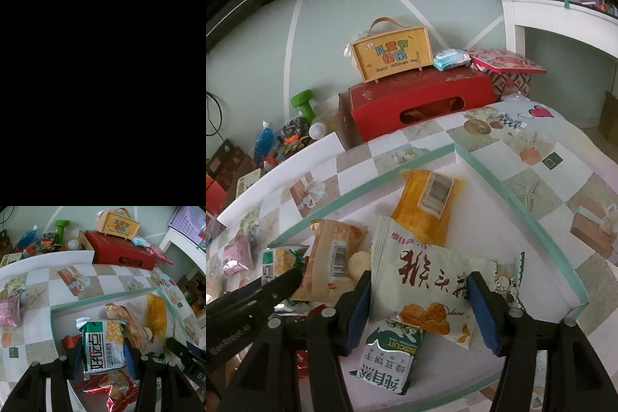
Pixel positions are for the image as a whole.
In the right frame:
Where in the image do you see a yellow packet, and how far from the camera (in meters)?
(425, 203), 0.166 meters

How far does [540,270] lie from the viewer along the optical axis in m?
0.146

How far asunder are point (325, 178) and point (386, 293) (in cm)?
25.6

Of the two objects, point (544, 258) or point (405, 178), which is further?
point (405, 178)

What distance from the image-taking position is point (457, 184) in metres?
0.193

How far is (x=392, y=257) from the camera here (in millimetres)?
105

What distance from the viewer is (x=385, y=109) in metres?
0.372

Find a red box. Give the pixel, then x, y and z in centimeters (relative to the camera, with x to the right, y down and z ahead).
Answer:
(416,101), at (0.7, -22.5, 37.7)

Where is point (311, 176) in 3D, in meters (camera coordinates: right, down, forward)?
(-0.176, -0.054, 0.307)

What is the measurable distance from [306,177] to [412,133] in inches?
7.84

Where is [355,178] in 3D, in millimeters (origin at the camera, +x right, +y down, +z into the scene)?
(-84, -41, 278)

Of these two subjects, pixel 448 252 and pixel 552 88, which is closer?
pixel 448 252

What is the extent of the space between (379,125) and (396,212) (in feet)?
0.930

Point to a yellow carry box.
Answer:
[391,53]

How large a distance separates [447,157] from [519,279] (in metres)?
0.170

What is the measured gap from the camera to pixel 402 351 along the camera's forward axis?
0.115 meters

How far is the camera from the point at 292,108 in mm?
496

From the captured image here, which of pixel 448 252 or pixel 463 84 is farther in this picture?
pixel 463 84

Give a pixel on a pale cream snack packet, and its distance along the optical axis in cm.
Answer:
(425, 269), 10.5 cm

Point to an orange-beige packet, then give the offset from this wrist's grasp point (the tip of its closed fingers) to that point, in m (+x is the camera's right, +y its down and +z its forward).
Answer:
(334,253), offset (-0.076, -0.006, 0.038)

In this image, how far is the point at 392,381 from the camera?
101 millimetres

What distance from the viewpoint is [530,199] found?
19.2 centimetres
